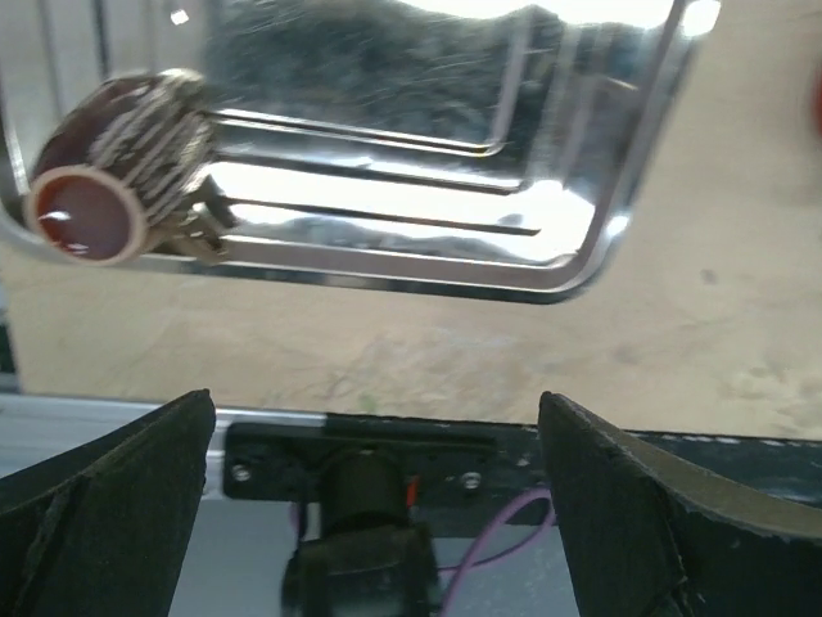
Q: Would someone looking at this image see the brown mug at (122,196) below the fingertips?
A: No.
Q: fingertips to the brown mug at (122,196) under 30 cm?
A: Yes.
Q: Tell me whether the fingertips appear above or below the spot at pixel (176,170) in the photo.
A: Below.
